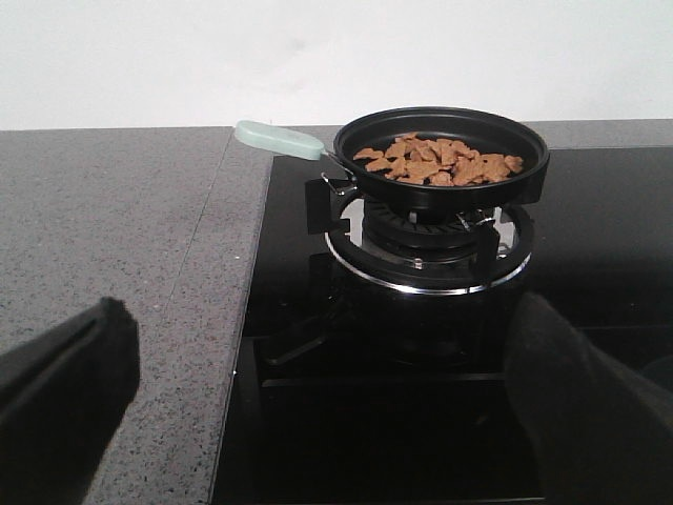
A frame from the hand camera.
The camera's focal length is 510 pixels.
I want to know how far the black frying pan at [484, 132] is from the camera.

46.2 cm.

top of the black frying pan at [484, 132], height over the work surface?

11.9 cm.

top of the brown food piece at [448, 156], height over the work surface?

8.1 cm.

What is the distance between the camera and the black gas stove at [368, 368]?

32.8 cm.

